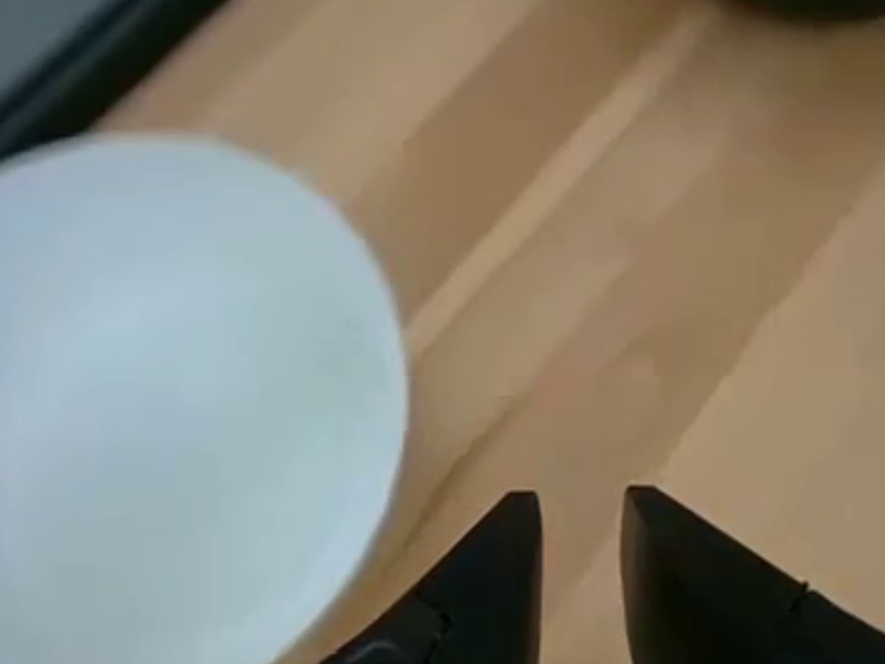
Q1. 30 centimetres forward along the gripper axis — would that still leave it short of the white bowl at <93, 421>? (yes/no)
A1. no

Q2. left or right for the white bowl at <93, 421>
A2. Left, judging by the image.

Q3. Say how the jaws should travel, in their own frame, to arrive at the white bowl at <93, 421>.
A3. Move the gripper 14.0 centimetres left, 4.0 centimetres down and 13.9 centimetres forward.

